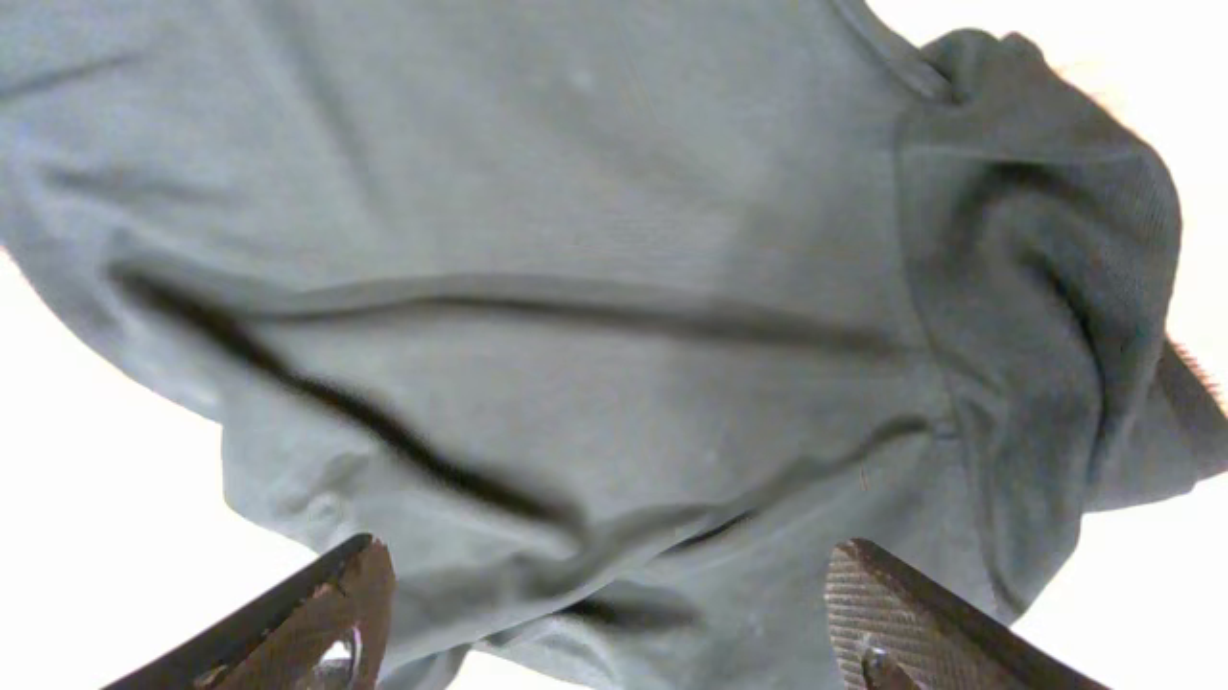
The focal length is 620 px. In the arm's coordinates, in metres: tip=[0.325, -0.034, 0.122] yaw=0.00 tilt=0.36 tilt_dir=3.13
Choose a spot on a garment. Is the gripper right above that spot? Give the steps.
Garment: at (641, 294)
Going straight down, the gripper lands at: (752, 293)
Gap right in the image: about -0.039 m
Gap up in the image: about -0.006 m
Image right, in the arm's axes = (cos(yaw), sin(yaw)) = (cos(0.00), sin(0.00)) = (1.000, 0.000)
Image up, in the arm's axes = (-sin(yaw), cos(yaw)) = (0.000, 1.000)
Move = gap right * image right + gap up * image up = -0.039 * (1.000, 0.000) + (-0.006) * (0.000, 1.000) = (-0.039, -0.006) m
New position = tip + move = (0.325, -0.034) + (-0.039, -0.006) = (0.286, -0.040) m
Length of the move = sqrt((-0.039)^2 + (-0.006)^2) = 0.039 m
Lined up (within 0.02 m)? 0.039 >= 0.02, so no
